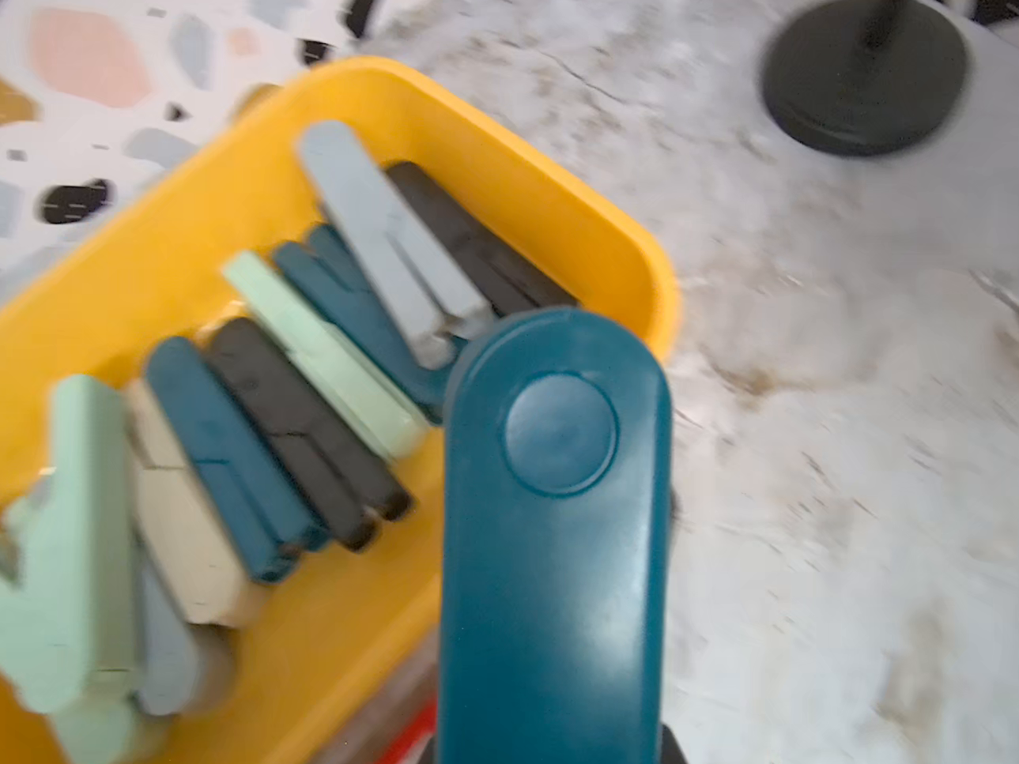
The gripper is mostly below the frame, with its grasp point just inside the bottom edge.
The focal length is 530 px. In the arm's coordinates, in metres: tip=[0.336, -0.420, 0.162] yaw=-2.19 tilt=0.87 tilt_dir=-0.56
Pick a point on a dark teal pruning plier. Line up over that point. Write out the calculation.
Dark teal pruning plier: pixel (554, 540)
Going straight down, the gripper lands at: (529, 758)
Offset right in the picture ≈ 0.007 m
Offset up in the picture ≈ 0.027 m
Picture right, in the arm's axes = (cos(yaw), sin(yaw)) = (cos(-2.19), sin(-2.19)) = (-0.580, -0.814)
Picture up, in the arm's axes = (-sin(yaw), cos(yaw)) = (0.814, -0.580)
Move = offset right × picture right + offset up × picture up = 0.007 × (-0.580, -0.814) + 0.027 × (0.814, -0.580) = (0.018, -0.021) m
Target = tip + move = (0.336, -0.420) + (0.018, -0.021) = (0.354, -0.441) m
Length of the move = √(0.018² + (-0.021)²) = 0.028 m
Already lined up (within 0.02 m)? 0.028 ≥ 0.02, so no
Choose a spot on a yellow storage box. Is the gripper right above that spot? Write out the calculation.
Yellow storage box: pixel (532, 168)
Going straight down, the gripper lands at: (529, 758)
Offset right in the picture ≈ -0.002 m
Offset up in the picture ≈ 0.217 m
Picture right, in the arm's axes = (cos(yaw), sin(yaw)) = (cos(-2.19), sin(-2.19)) = (-0.580, -0.814)
Picture up, in the arm's axes = (-sin(yaw), cos(yaw)) = (0.814, -0.580)
Move = offset right × picture right + offset up × picture up = -0.002 × (-0.580, -0.814) + 0.217 × (0.814, -0.580) = (0.178, -0.124) m
Target = tip + move = (0.336, -0.420) + (0.178, -0.124) = (0.514, -0.544) m
Length of the move = √(0.178² + (-0.124)²) = 0.217 m
Lined up (within 0.02 m)? 0.217 ≥ 0.02, so no
